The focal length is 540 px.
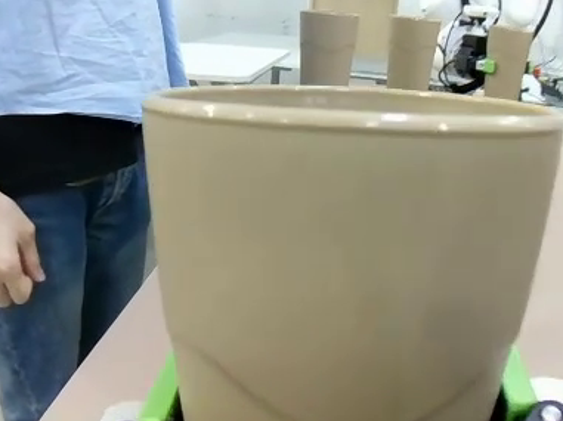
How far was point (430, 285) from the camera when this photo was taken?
69mm

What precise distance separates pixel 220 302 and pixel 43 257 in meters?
0.575

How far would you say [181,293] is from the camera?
0.270ft

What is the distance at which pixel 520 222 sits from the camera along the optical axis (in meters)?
0.072

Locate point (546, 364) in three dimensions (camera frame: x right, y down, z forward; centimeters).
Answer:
(14.9, 8.9, 27.1)

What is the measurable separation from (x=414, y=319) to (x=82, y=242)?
2.039ft

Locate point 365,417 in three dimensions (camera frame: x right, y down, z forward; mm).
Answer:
(13, 32, 78)

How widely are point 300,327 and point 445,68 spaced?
1.134m

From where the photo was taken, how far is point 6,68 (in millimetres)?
471

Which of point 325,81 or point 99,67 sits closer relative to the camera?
point 99,67

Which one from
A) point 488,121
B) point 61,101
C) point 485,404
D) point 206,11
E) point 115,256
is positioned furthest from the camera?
point 206,11

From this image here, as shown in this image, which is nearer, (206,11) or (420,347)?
(420,347)

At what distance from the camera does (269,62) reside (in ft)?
4.599

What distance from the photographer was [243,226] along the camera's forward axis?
69 millimetres

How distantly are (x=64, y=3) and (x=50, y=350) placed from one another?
435 millimetres

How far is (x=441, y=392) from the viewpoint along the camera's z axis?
0.079m

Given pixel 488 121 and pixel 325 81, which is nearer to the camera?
pixel 488 121

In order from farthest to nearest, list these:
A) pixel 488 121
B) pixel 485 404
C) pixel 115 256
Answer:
1. pixel 115 256
2. pixel 485 404
3. pixel 488 121

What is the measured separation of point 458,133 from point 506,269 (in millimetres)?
25

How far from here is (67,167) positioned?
21.48 inches

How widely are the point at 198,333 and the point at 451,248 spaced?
40 millimetres

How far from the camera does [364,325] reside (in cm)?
7.1

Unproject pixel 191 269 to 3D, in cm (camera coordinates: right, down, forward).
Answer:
(-1.3, 0.9, 7.8)
